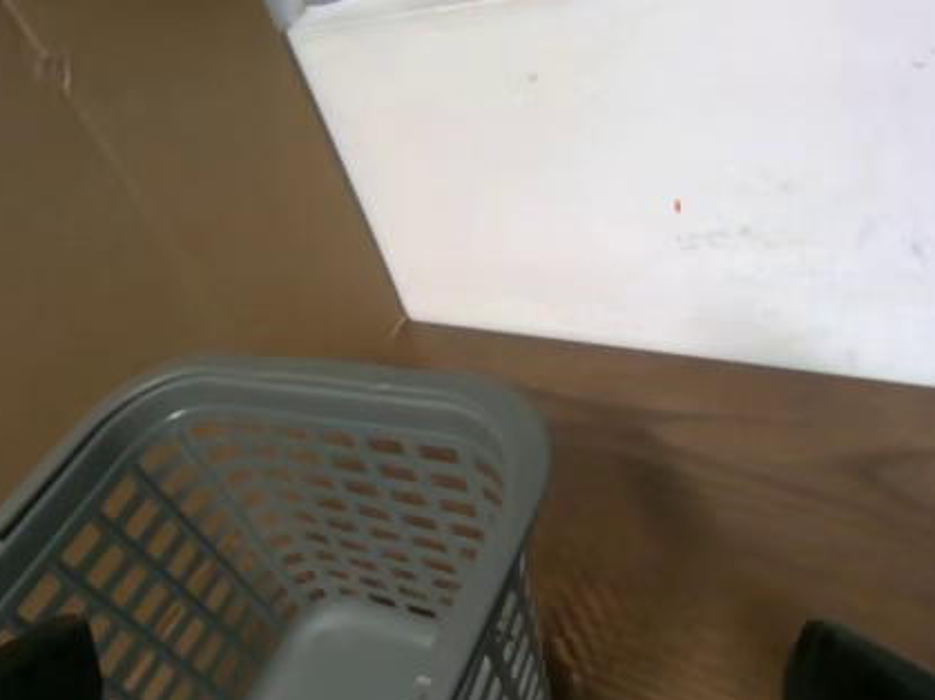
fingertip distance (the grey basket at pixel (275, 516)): 44.6 cm
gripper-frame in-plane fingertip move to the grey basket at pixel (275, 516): 11.6 cm left, 23.2 cm down
